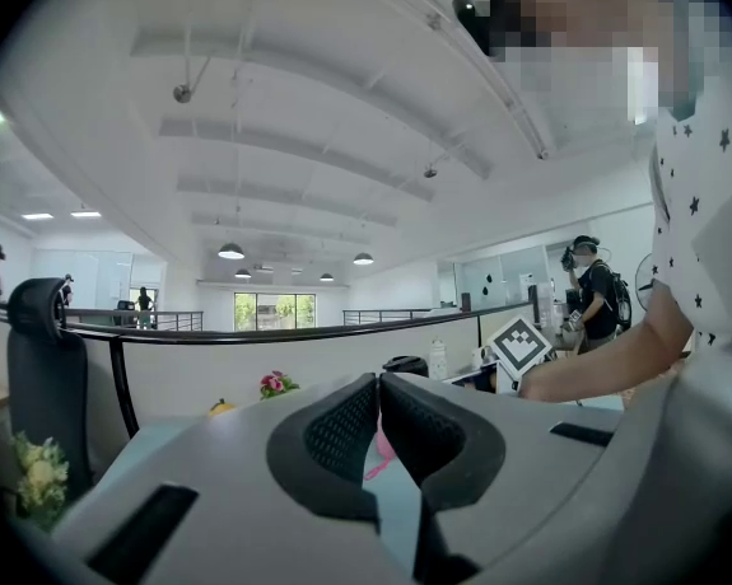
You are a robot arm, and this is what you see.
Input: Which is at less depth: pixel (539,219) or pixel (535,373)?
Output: Pixel (535,373)
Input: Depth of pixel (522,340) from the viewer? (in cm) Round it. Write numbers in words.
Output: Twenty-one centimetres
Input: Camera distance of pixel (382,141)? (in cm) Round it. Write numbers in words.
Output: Two hundred sixty-one centimetres
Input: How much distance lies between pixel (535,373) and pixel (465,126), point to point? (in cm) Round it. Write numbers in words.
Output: Three hundred forty-two centimetres
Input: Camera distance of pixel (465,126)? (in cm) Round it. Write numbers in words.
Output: Two hundred six centimetres
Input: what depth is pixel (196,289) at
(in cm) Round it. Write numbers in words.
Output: Five hundred two centimetres
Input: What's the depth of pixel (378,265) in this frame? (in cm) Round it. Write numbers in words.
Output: Six hundred fifteen centimetres
